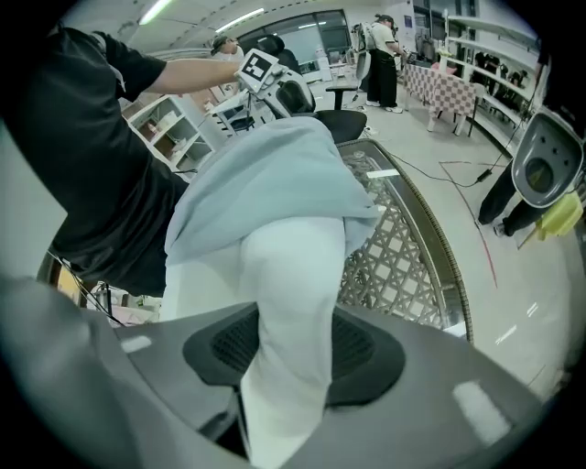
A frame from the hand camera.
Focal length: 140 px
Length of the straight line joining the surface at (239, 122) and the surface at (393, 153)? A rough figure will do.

2.0 metres

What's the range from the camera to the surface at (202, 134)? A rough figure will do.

1.9 metres

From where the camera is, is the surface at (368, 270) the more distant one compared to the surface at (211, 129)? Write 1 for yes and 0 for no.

0

